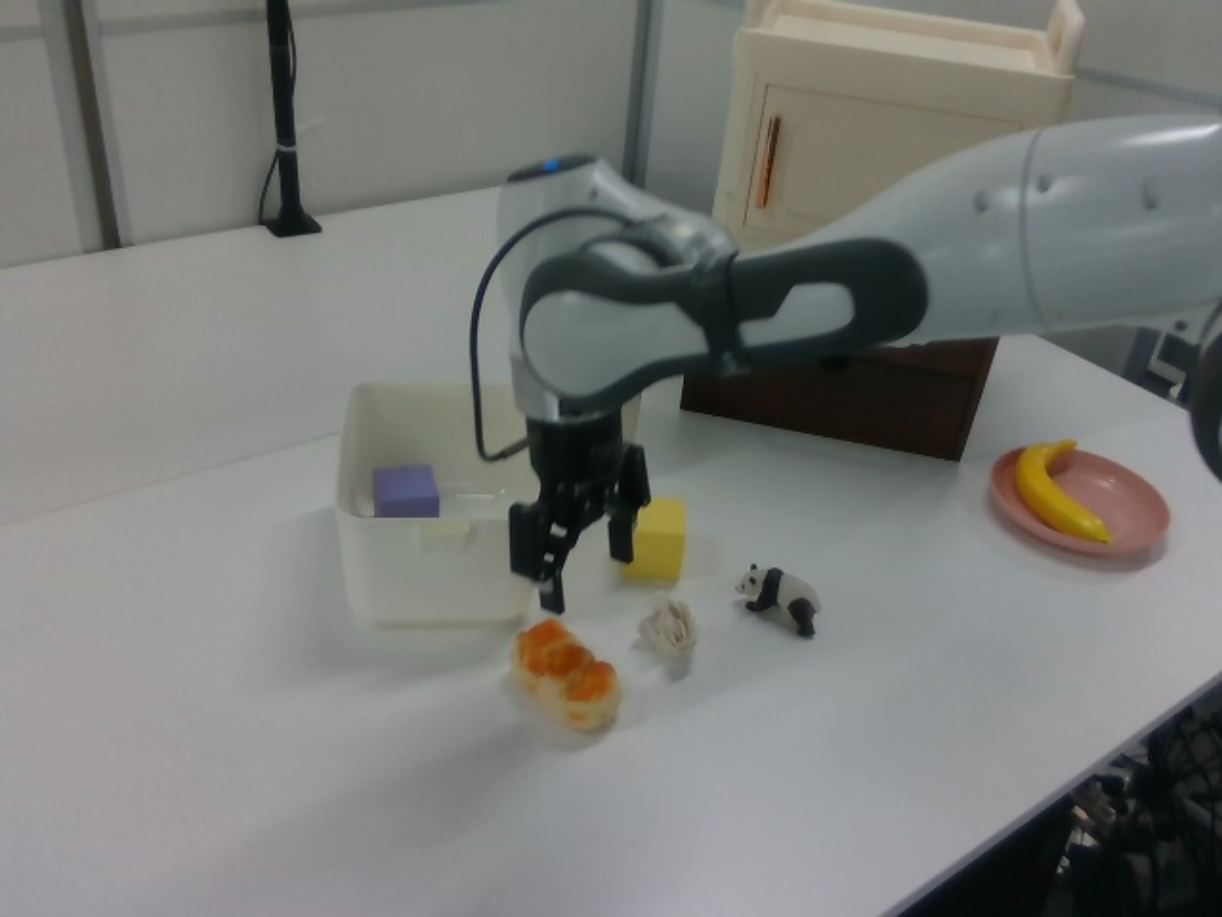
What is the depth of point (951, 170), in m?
0.633
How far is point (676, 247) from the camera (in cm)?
74.8
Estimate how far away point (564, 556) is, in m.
0.912
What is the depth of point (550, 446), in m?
0.875
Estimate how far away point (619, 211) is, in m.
0.780
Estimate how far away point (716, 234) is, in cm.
78.2
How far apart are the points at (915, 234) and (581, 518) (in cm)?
38.2
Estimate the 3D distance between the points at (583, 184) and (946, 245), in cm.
26.7
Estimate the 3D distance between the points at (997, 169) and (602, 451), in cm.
36.8
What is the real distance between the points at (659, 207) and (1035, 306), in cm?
26.9
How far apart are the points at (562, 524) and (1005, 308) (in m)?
0.402
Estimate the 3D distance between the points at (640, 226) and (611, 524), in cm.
30.7
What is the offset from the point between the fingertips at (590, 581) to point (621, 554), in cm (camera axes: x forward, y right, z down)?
2.7, 2.6, -2.0
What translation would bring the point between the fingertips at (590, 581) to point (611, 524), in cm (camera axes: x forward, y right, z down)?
1.9, 1.7, -4.7
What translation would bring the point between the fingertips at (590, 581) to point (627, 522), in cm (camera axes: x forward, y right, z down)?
1.0, 3.0, -4.9
